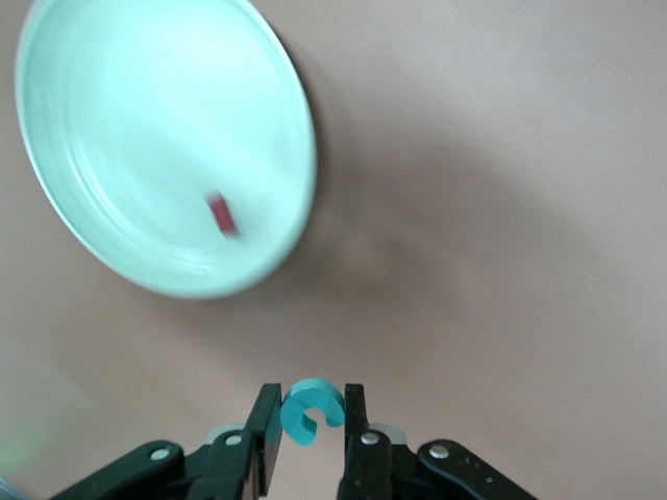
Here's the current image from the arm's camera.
Prompt: What's the range from the camera to the green plate @ (67,217)? Use m. Round it. Number only.
Response: 0.28

Prompt: Which of the point at (469,68) or the point at (447,449) is the shorter distance from the camera?
Response: point at (447,449)

Prompt: Looking at this photo, would you say the point at (24,451) is nearer to the camera than the point at (207,291)? Yes or no?
Response: No.

Prompt: the depth at the point at (285,266)? Use m. Round it. Number only.
Response: 0.28

Prompt: Work out which of the point at (2,249) and the point at (110,256) is closer to the camera.
Response: point at (110,256)

Prompt: How far is the point at (447,449) away from the green plate @ (67,217)? Use m. Round it. Number only.
Response: 0.29

